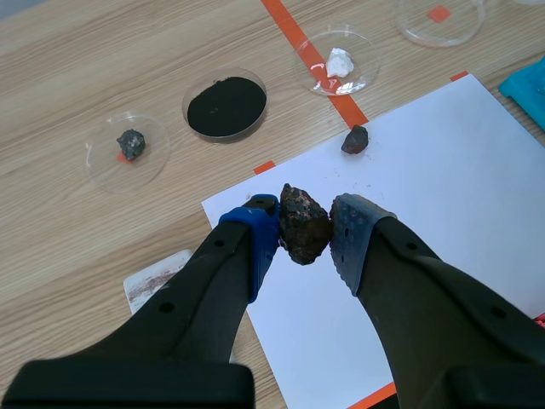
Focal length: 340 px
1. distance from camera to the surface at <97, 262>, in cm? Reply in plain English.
Relative to the camera, the surface at <97, 262> sits at a depth of 30.3cm.
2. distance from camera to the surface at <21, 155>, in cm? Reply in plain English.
Relative to the camera, the surface at <21, 155> sits at a depth of 36.1cm.
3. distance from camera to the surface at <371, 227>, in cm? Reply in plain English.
Relative to the camera, the surface at <371, 227> sits at a depth of 11.4cm.
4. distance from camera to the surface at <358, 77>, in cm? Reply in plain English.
Relative to the camera, the surface at <358, 77> sits at a depth of 34.7cm.
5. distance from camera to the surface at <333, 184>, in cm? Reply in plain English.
Relative to the camera, the surface at <333, 184> sits at a depth of 30.5cm.
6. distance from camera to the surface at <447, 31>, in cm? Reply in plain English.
Relative to the camera, the surface at <447, 31> sits at a depth of 35.7cm.
